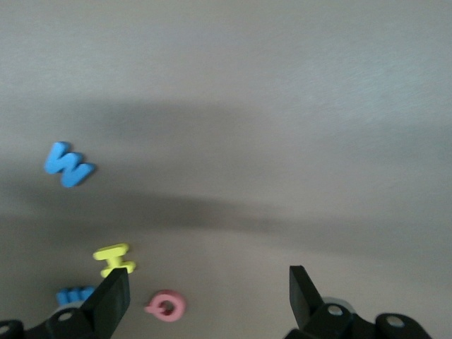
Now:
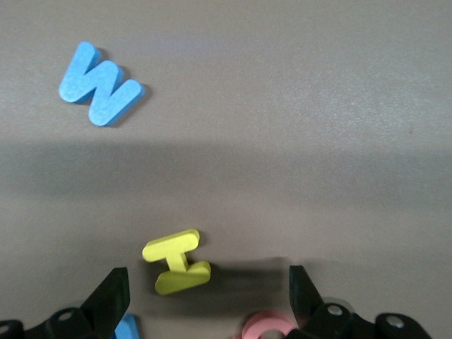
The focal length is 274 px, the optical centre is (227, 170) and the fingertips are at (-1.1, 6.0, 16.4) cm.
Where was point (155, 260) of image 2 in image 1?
[100, 260]
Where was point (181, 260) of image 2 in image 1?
[116, 260]
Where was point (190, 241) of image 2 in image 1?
[121, 251]
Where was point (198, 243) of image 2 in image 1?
[128, 250]
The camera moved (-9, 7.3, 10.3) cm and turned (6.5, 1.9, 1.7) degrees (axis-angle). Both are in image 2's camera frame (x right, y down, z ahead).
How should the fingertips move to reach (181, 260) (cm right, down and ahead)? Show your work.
Same point in image 1: (116, 260)
Lens distortion: small
Corrected for the turn = (116, 260) rotated by (-6.5, -1.9, -1.7) degrees = (103, 301)
Shift in x = 103 - 181 = -78 px
Pixels from centre = 103 - 227 = -124 px
Depth = (focal length * move right - pixels from centre * move ahead) / shift = (274 * (-9) - (-124) * 10.3) / (-78) = (-2466 - (-1277.2)) / (-78) = -1188.8 / (-78) = 15.2 cm
Right of the camera = (x - centre x) * depth / focal length = (181 - 227) * 15.2 / 274 = -2.6 cm
Down from the camera = (y - centre y) * depth / focal length = (260 - 170) * 15.2 / 274 = 5.0 cm
Offset = (right, down, depth) - fingertips = (-2.6, 5.0, 15.2) - (-1.1, 6.0, 16.4) = (-1.5, -1.0, -1.2) cm
Between the fingers? maybe
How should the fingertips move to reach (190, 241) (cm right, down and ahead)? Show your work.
Same point in image 1: (121, 251)
Lens distortion: small
Corrected for the turn = (121, 251) rotated by (-6.5, -1.9, -1.7) degrees = (109, 291)
Shift in x = 109 - 190 = -81 px
Pixels from centre = 109 - 227 = -118 px
Depth = (focal length * move right - pixels from centre * move ahead) / shift = (274 * (-9) - (-118) * 10.3) / (-81) = (-2466 - (-1215.4)) / (-81) = -1250.6 / (-81) = 15.4 cm
Right of the camera = (x - centre x) * depth / focal length = (190 - 227) * 15.4 / 274 = -2.1 cm
Down from the camera = (y - centre y) * depth / focal length = (241 - 170) * 15.4 / 274 = 4.0 cm
Offset = (right, down, depth) - fingertips = (-2.1, 4.0, 15.4) - (-1.1, 6.0, 16.4) = (-1.0, -2.0, -1.0) cm
Between the fingers? no
